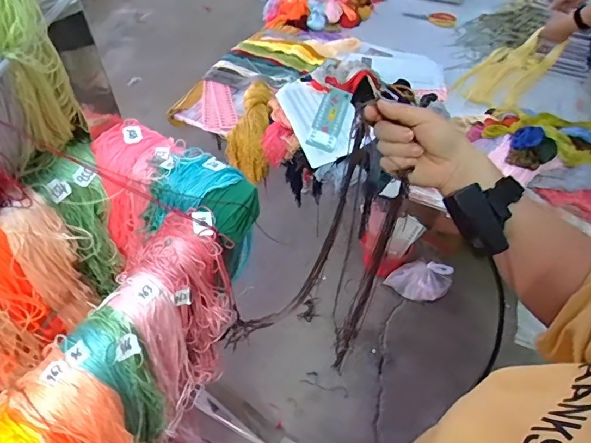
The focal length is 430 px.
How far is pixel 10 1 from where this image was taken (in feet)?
1.191

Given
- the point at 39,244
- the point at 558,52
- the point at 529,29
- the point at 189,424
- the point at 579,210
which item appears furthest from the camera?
the point at 529,29

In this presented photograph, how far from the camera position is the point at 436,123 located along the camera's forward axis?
44.2 cm

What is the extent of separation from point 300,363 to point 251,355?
17.2cm

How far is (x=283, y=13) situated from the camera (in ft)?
6.633

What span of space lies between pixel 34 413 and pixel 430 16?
2.254 metres

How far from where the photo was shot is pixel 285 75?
1647 millimetres

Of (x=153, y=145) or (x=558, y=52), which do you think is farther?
(x=558, y=52)

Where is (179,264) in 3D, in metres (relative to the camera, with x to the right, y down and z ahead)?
(-0.121, 0.044, 0.451)

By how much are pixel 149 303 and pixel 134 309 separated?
15 mm

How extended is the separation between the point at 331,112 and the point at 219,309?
101.2cm

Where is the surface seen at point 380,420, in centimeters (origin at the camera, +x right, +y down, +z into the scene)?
(26.8, 63.1, 137.7)

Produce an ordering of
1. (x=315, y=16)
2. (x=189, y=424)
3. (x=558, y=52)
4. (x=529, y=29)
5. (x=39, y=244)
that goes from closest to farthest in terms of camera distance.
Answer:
(x=39, y=244) → (x=189, y=424) → (x=558, y=52) → (x=529, y=29) → (x=315, y=16)

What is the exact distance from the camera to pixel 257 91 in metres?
1.464

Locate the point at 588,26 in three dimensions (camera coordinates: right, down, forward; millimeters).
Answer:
(977, -648, 1447)

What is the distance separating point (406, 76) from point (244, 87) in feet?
1.948

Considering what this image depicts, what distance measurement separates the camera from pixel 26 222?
0.468 m

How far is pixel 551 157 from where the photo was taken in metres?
1.049

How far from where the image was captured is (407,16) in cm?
212.1

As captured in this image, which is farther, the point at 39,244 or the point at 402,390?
the point at 402,390

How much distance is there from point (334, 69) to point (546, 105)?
2.366ft

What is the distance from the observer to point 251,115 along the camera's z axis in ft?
4.606

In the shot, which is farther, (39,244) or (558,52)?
(558,52)
